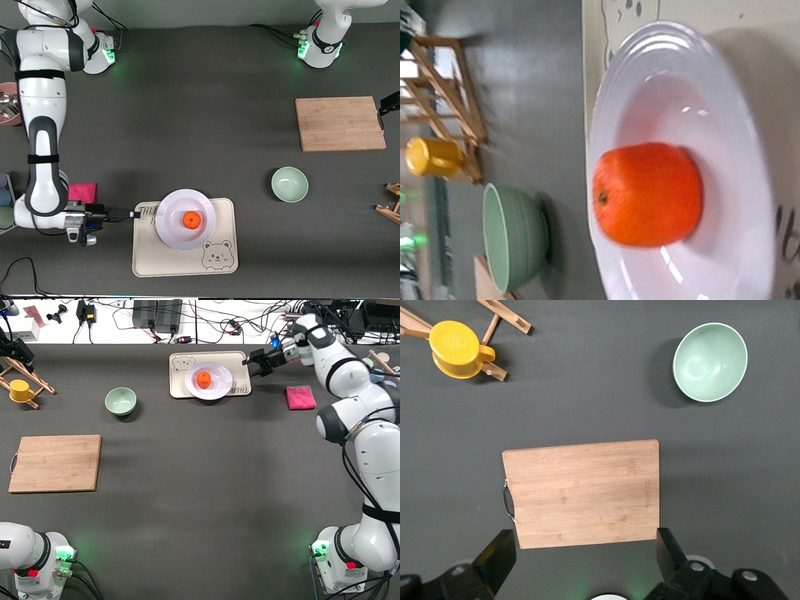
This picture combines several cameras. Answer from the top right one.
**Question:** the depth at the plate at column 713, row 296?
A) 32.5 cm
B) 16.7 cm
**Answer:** A

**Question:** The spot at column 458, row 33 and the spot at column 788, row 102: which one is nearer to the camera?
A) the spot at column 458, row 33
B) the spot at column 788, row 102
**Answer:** B

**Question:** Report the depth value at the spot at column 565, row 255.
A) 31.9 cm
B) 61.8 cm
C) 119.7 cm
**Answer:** B

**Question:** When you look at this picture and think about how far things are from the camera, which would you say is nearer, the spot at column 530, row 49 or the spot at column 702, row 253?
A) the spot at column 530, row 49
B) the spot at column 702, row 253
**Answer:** B

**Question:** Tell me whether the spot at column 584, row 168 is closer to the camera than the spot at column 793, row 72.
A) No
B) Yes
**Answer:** A

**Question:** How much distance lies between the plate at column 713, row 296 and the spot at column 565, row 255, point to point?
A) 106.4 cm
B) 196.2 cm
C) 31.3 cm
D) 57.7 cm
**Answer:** C

